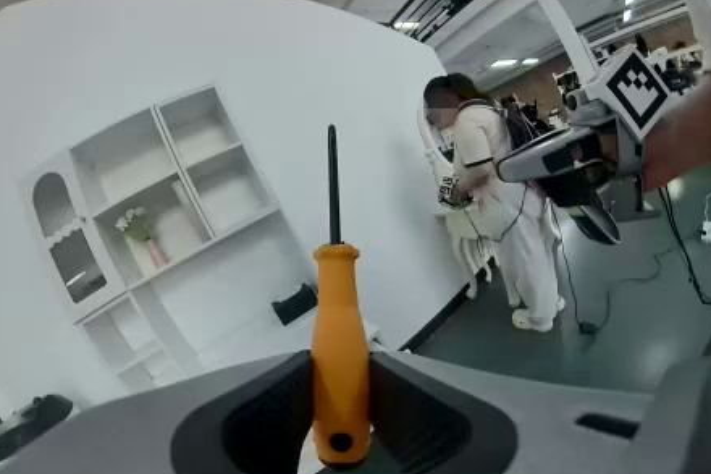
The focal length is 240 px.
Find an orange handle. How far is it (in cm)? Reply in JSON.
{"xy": [340, 342], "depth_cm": 10.2}
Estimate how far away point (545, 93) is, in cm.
388.6
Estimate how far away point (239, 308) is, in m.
1.140
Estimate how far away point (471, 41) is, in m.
3.327
